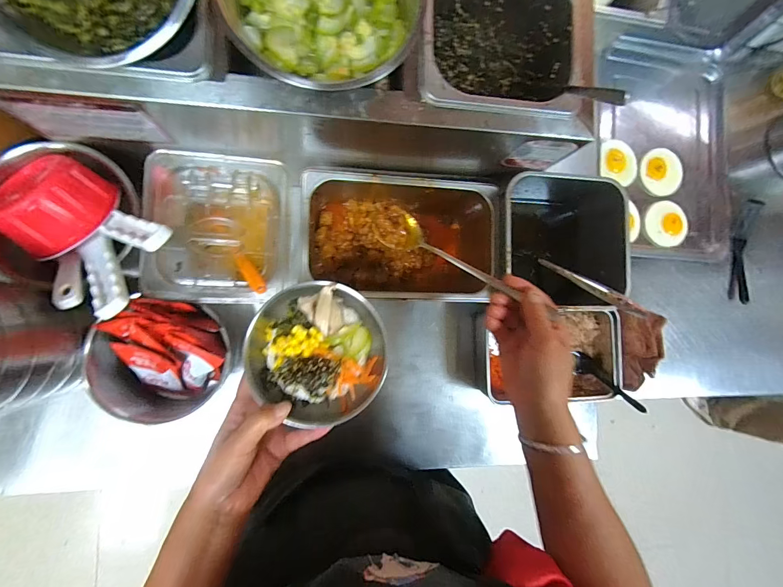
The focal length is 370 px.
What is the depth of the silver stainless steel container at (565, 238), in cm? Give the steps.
Endpoints: (566, 175), (566, 305)
Physical size ≈ 18.9 cm
Apparent size = 305 - 175 = 130 px
Distance from the camera = focal length × physical size / apparent size = 370 × 18.9 / 130 = 53.8 cm
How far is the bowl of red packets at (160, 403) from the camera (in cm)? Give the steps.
Endpoints: (83, 365), (234, 365)
Physical size ≈ 19.0 cm
Apparent size = 234 - 83 = 151 px
Distance from the camera = focal length × physical size / apparent size = 370 × 19.0 / 151 = 46.6 cm
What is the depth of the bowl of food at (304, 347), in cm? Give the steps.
Endpoints: (314, 281), (314, 428)
Physical size ≈ 15.0 cm
Apparent size = 428 - 281 = 147 px
Distance from the camera = focal length × physical size / apparent size = 370 × 15.0 / 147 = 37.8 cm
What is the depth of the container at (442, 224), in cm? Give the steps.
Endpoints: (303, 230), (497, 242)
Physical size ≈ 27.4 cm
Apparent size = √((497 - 303)² + (242 - 230)²) = 194 px
Distance from the camera = focal length × physical size / apparent size = 370 × 27.4 / 194 = 52.3 cm
